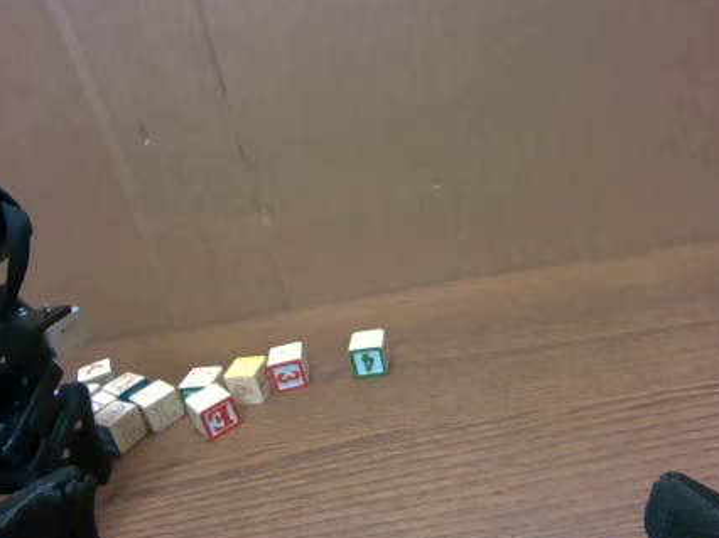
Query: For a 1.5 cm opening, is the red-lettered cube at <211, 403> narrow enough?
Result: no
